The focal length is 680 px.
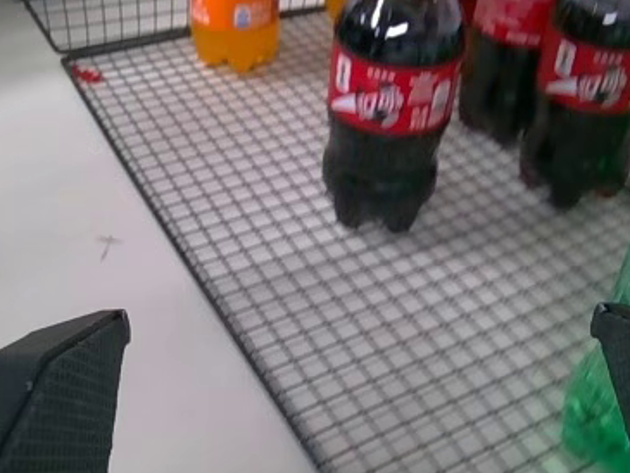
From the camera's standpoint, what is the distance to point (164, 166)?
1.317 feet

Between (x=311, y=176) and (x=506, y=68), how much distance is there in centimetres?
12.6

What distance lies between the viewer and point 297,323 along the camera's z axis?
1.045ft

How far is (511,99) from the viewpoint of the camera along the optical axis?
409 mm

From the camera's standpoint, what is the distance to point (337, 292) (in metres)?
0.336

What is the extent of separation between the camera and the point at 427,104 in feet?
1.045

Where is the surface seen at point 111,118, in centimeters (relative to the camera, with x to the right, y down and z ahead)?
(-12.9, -7.5, 43.6)

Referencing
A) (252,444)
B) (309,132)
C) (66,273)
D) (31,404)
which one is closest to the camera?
(31,404)

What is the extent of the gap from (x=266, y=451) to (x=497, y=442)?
0.096m

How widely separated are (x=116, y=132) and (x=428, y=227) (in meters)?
0.200

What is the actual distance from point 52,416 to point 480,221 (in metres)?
0.337

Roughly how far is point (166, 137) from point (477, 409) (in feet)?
0.821

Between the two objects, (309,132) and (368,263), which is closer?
(368,263)

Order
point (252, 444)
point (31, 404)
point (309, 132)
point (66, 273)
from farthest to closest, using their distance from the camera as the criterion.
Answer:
point (309, 132) > point (66, 273) > point (252, 444) > point (31, 404)

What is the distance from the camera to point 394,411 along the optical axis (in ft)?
0.937

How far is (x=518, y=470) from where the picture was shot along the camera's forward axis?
26.8 centimetres

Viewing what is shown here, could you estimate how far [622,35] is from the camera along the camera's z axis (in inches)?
12.79

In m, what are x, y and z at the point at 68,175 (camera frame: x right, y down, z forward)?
(-0.141, -0.035, 0.390)

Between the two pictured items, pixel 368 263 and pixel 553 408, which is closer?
pixel 553 408

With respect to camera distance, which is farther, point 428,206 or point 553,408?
point 428,206

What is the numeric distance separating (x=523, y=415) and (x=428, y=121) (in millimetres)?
140

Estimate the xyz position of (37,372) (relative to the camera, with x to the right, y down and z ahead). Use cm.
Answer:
(-3.0, 1.4, 7.1)

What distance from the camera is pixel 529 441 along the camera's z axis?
0.917 feet
